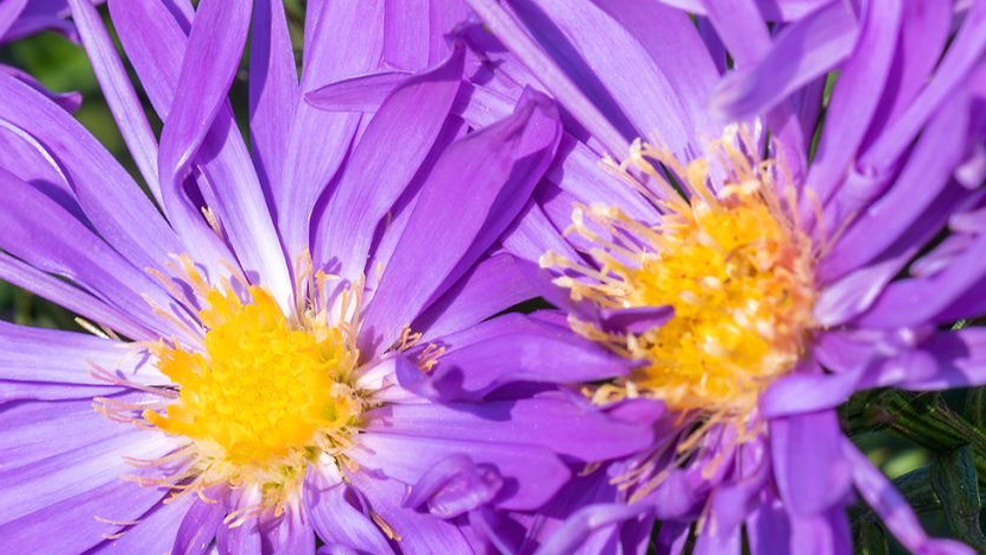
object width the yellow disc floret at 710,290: 1.0cm
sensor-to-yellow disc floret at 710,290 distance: 10.0cm
